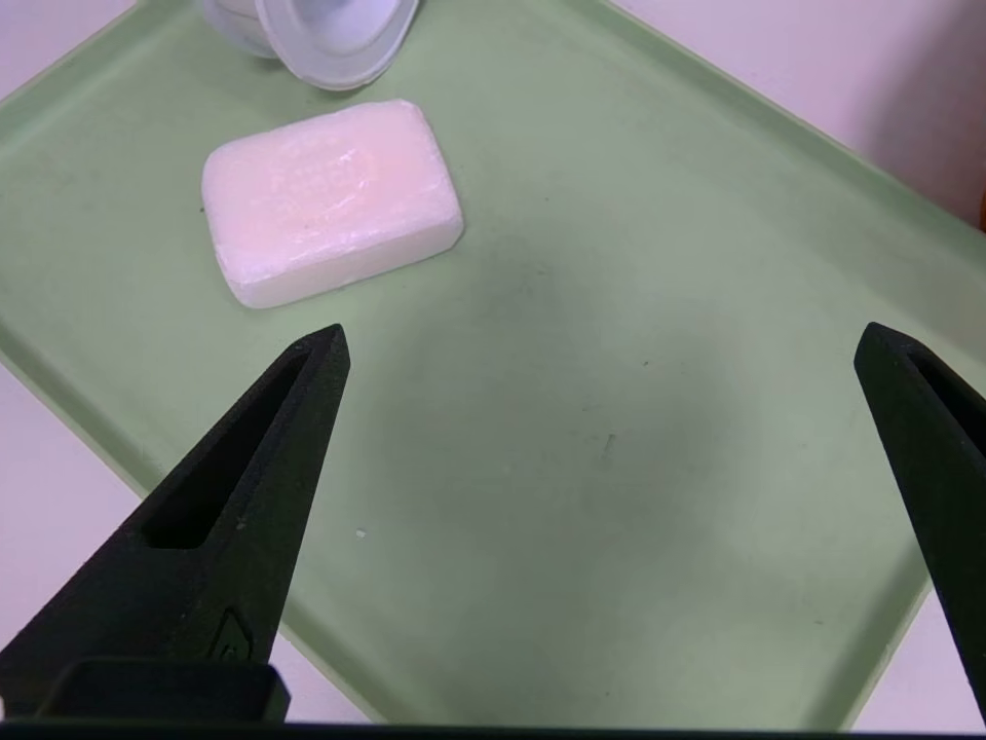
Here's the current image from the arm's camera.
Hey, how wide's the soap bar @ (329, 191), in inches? 3.3
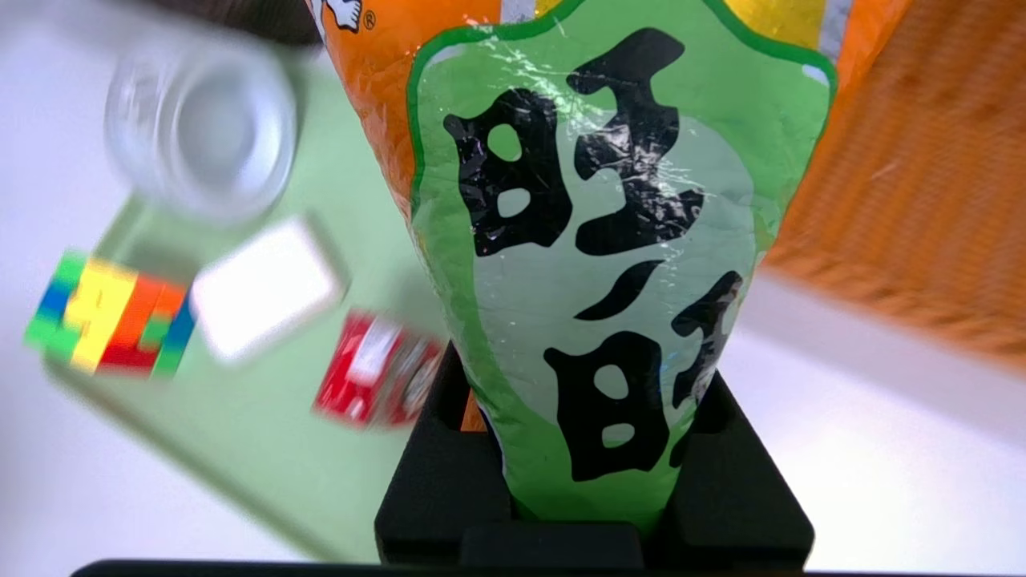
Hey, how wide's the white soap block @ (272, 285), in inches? 3.4
